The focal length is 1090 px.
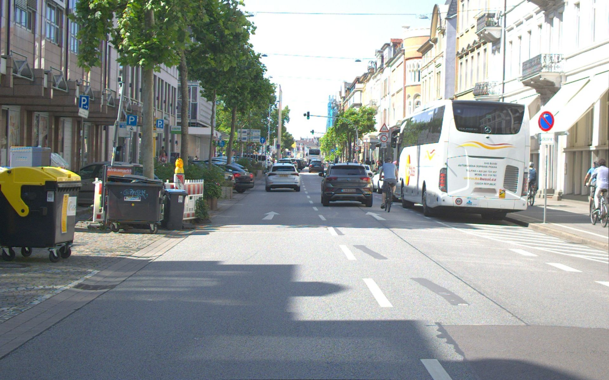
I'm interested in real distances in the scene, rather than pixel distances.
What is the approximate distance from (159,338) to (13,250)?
8194 mm

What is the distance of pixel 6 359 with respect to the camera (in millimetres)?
8376

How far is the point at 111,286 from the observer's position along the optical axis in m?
13.8

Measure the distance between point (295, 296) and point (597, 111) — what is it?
113 feet

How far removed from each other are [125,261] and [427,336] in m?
8.42

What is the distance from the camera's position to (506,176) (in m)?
30.3

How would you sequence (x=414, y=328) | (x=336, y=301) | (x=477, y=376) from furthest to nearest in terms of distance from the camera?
(x=336, y=301), (x=414, y=328), (x=477, y=376)

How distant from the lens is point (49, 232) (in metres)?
16.6

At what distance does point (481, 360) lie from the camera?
8.29 m

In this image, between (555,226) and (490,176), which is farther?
(490,176)

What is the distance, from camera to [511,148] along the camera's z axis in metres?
30.3

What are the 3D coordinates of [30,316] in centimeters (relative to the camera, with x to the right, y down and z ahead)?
(-270, 129, 1081)

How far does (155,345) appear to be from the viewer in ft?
29.5

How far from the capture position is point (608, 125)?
42.8 meters

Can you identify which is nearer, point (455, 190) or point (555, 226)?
point (555, 226)

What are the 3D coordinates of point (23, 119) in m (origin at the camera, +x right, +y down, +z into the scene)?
(-11.67, -2.77, 45.55)

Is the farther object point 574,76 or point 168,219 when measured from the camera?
point 574,76

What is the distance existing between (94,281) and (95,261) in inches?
101

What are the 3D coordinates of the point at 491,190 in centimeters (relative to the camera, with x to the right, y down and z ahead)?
(527, 13, 3023)

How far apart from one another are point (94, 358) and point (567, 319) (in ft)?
15.9

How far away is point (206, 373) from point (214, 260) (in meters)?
9.33

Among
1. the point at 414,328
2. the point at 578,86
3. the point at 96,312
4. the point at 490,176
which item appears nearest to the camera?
the point at 414,328

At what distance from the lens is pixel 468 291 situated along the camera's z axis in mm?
12898
